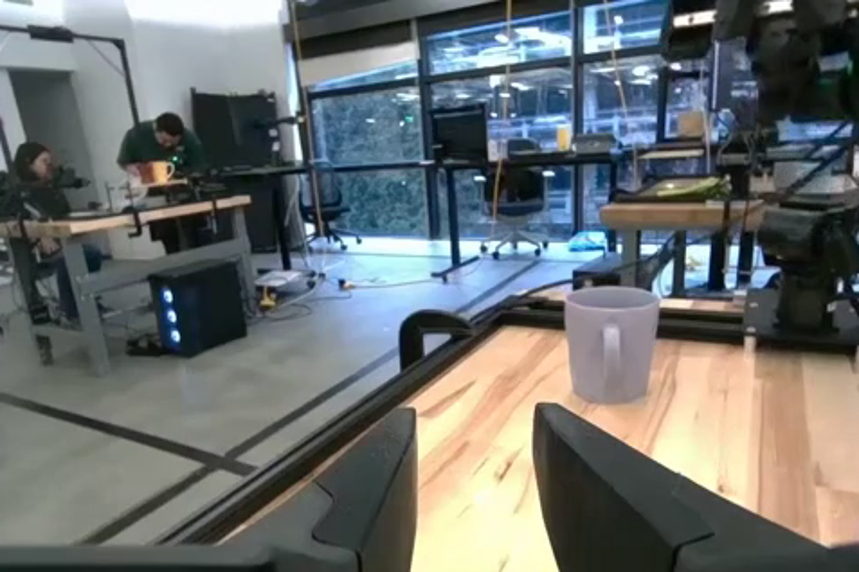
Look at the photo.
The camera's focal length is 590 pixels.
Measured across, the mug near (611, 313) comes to 78 millimeters.
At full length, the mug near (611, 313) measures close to 125 millimeters.
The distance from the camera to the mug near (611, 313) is 547 millimeters.
